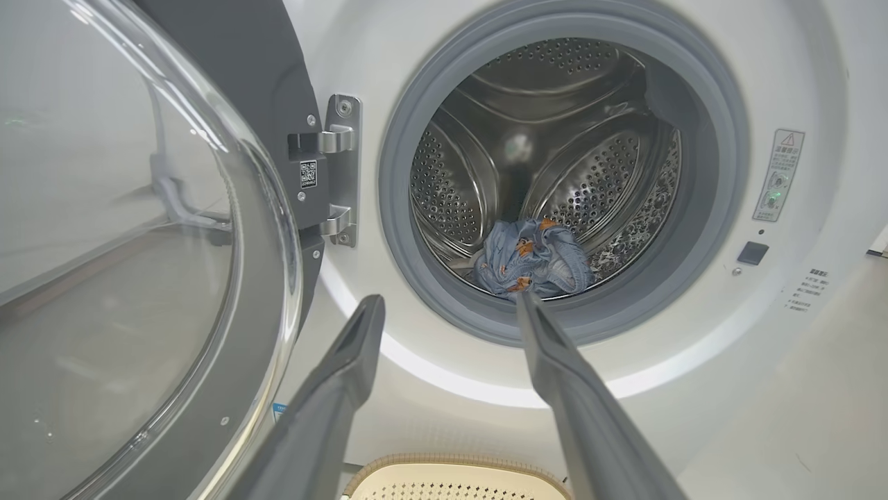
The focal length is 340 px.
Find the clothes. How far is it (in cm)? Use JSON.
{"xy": [531, 256], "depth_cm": 39.7}
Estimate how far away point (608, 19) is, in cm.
20.4
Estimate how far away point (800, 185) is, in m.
0.24
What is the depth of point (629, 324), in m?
0.32
